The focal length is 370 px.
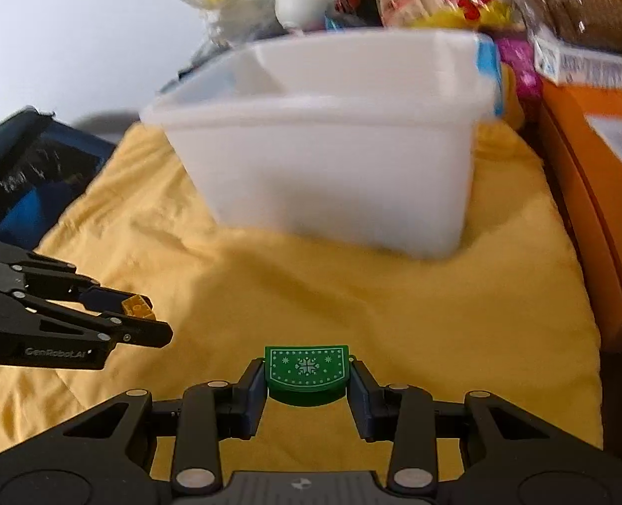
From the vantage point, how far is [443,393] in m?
0.198

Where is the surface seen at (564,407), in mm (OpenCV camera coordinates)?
(150, 87, 167)

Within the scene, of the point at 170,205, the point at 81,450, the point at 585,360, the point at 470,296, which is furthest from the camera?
the point at 170,205

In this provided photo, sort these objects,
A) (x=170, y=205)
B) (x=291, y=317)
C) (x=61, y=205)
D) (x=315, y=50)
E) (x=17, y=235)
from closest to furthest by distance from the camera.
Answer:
(x=291, y=317) < (x=315, y=50) < (x=170, y=205) < (x=17, y=235) < (x=61, y=205)

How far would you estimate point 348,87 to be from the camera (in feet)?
1.194

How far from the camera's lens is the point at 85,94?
36.29 inches

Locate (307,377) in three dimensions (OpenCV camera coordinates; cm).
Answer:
(-0.1, 4.3, 12.5)

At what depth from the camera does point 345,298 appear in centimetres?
26.6

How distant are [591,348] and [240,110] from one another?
276 mm

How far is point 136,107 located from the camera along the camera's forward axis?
93.5 cm

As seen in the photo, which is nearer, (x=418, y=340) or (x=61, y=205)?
(x=418, y=340)

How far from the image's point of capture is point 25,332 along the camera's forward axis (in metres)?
0.137

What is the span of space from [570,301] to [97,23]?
111.6cm

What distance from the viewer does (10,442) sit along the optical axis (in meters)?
0.215

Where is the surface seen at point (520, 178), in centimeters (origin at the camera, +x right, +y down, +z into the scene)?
(20.0, -7.4, 31.2)

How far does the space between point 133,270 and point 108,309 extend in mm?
104

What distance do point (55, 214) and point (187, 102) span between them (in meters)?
0.565

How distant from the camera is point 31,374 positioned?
26.2cm

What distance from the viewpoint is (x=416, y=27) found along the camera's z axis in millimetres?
457

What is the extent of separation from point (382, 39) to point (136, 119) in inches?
35.49

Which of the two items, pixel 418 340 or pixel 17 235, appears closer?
pixel 418 340

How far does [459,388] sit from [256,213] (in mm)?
222

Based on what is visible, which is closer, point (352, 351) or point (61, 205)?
point (352, 351)
